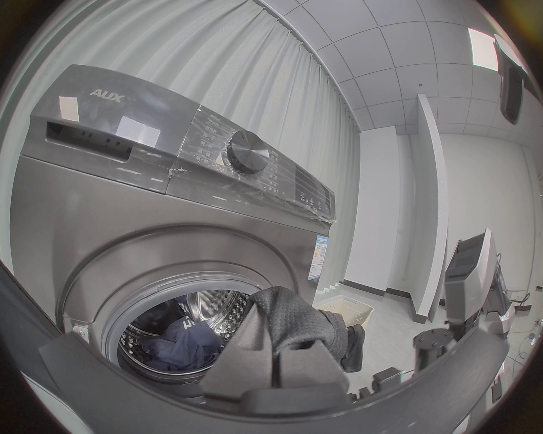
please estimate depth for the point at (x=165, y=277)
6 in.

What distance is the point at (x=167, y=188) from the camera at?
5 in.

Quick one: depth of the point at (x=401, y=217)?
71 in.

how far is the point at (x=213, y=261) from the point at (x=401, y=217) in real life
104 in.

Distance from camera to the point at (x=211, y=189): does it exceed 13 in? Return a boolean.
False

